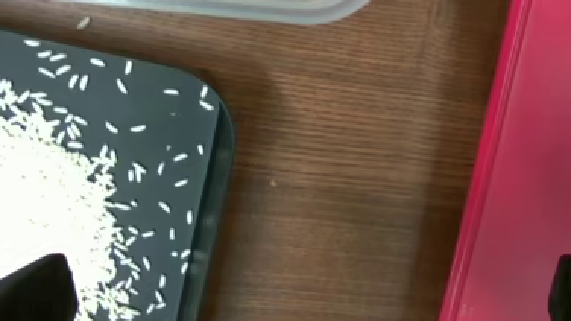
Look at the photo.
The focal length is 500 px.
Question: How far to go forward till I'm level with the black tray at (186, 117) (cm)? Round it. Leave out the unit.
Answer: 12

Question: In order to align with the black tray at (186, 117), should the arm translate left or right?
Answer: left

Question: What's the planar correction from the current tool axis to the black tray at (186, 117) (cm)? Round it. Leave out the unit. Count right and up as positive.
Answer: -6, -3

